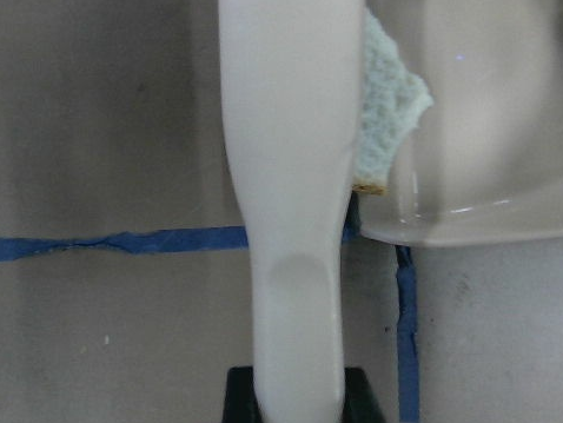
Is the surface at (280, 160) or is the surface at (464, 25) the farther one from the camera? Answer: surface at (464, 25)
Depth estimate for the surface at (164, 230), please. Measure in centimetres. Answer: 23.7
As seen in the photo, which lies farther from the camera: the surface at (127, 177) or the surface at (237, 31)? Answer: surface at (127, 177)
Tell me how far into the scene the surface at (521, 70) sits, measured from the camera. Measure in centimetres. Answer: 25.9
